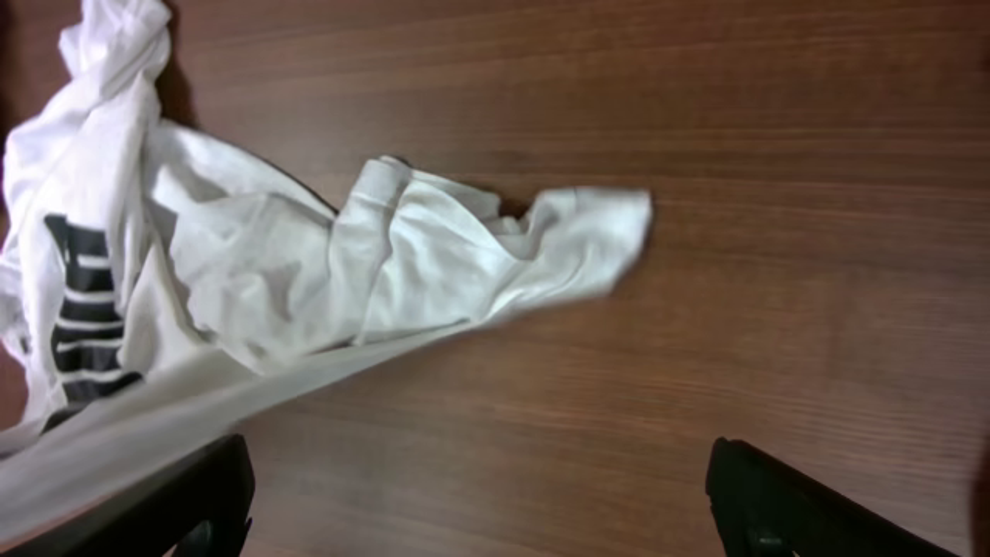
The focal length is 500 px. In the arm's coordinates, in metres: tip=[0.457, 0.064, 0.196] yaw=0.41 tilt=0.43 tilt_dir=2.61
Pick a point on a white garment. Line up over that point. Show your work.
White garment: pixel (211, 294)
Where the gripper would land: (584, 308)
Offset right in the image ≈ -0.273 m
Offset up in the image ≈ -0.003 m
Image right, in the arm's axes = (cos(yaw), sin(yaw)) = (cos(0.41), sin(0.41)) = (0.917, 0.399)
Image up, in the arm's axes = (-sin(yaw), cos(yaw)) = (-0.399, 0.917)
Move = offset right × image right + offset up × image up = -0.273 × (0.917, 0.399) + (-0.003) × (-0.399, 0.917) = (-0.249, -0.112) m
Target = tip + move = (0.457, 0.064) + (-0.249, -0.112) = (0.208, -0.048) m
Distance to move = √((-0.249)² + (-0.112)²) = 0.273 m
Already lined up (within 0.02 m)? 0.273 ≥ 0.02, so no
